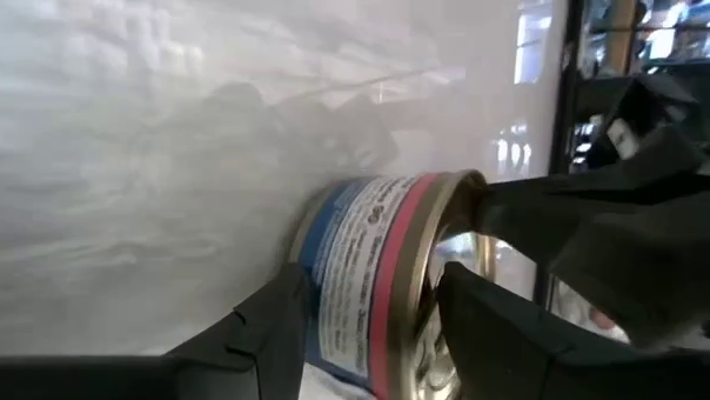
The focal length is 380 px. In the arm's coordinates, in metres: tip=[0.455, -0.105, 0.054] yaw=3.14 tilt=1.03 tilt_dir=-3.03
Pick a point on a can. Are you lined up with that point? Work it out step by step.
Can: pixel (376, 222)
Spot straight below the gripper: (372, 281)
Gap right in the image ~ 0.004 m
Gap up in the image ~ 0.016 m
Image right, in the arm's axes = (cos(yaw), sin(yaw)) = (cos(3.14), sin(3.14)) = (-1.000, 0.002)
Image up, in the arm's axes = (-sin(yaw), cos(yaw)) = (-0.002, -1.000)
Move = gap right * image right + gap up * image up = 0.004 * (-1.000, 0.002) + 0.016 * (-0.002, -1.000) = (-0.004, -0.016) m
Goal = tip + move = (0.455, -0.105) + (-0.004, -0.016) = (0.451, -0.121) m
Length of the move = sqrt((-0.004)**2 + (-0.016)**2) = 0.016 m
Lined up (within 0.02 m)? 0.016 < 0.02, so yes
